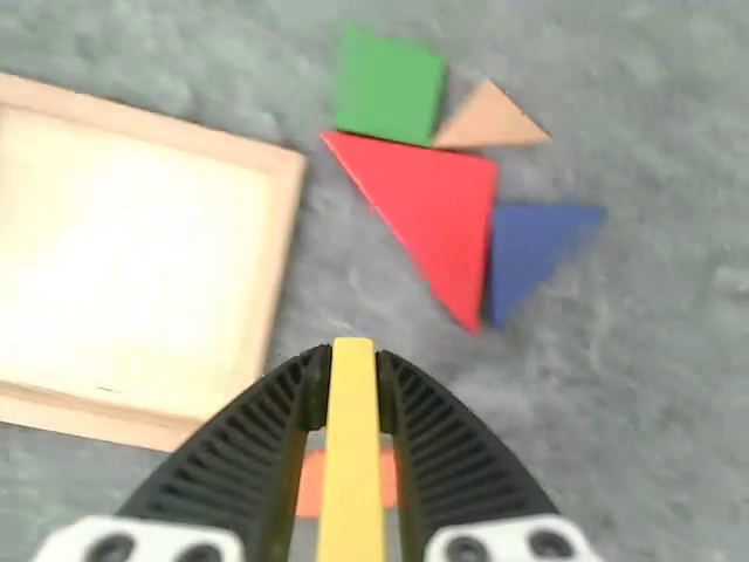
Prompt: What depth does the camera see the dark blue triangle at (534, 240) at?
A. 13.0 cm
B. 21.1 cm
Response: B

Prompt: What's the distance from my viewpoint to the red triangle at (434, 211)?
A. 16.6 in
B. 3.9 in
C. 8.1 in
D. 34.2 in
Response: C

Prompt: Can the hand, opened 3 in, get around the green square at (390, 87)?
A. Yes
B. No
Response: A

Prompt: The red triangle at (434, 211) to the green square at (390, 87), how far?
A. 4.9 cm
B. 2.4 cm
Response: A

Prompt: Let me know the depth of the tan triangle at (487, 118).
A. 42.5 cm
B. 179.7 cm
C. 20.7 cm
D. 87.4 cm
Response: C

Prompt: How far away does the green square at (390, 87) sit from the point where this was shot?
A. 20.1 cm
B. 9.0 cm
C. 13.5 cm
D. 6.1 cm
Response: A

